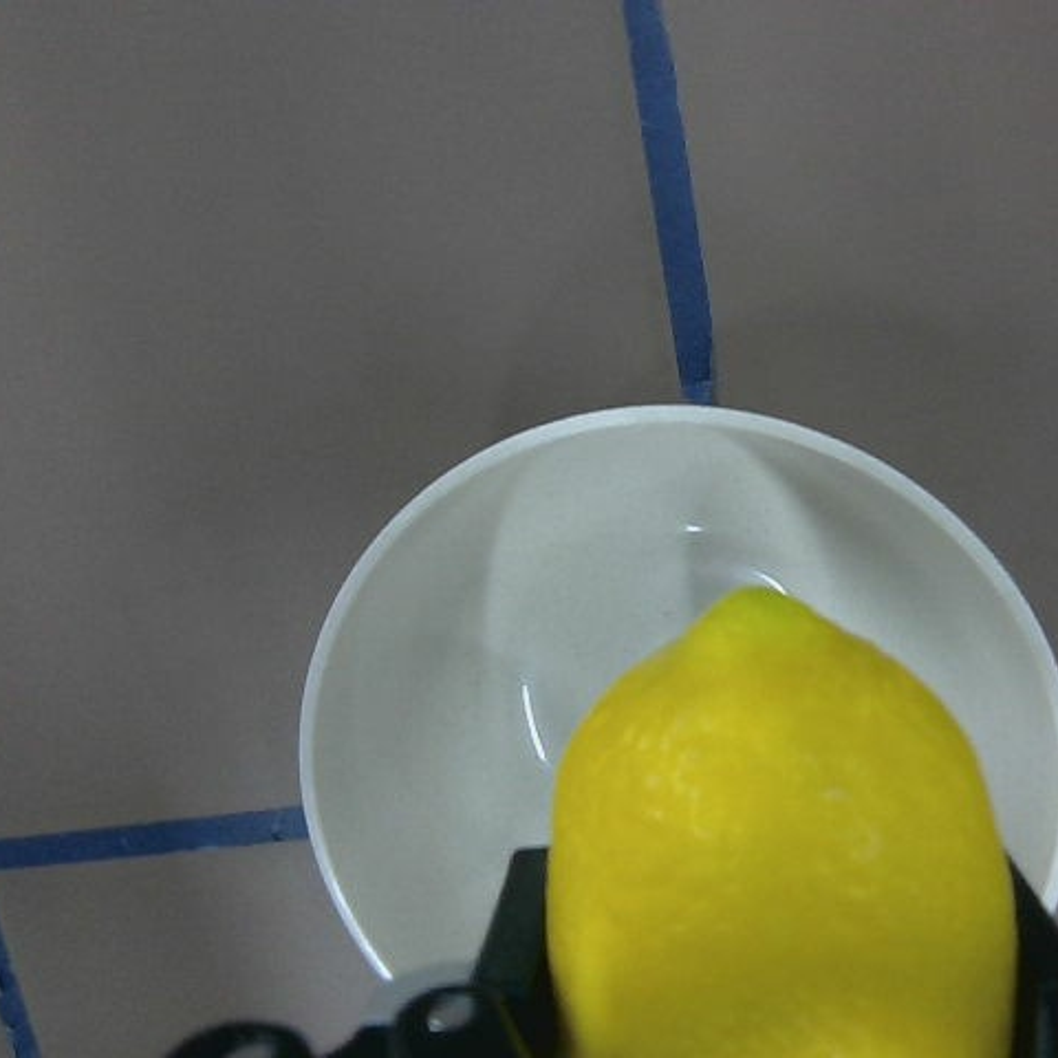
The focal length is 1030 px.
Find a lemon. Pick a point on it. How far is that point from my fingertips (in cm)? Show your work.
Where the fingertips would meet: at (756, 898), depth ≈ 16.0 cm
Lemon: at (781, 869), depth ≈ 10.9 cm
Ahead = object depth - fingertip depth = 10.9 - 16.0 = -5.1 cm
Right of the fingertips ≈ -0.1 cm
Down from the fingertips ≈ -2.2 cm
Total distance = √(ahead² + right² + down²) = √((-5.1)² + (-0.1)² + (-2.2)²) = 5.6 cm
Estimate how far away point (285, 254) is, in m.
0.252
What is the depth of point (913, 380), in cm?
24.3
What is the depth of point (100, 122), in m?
0.250
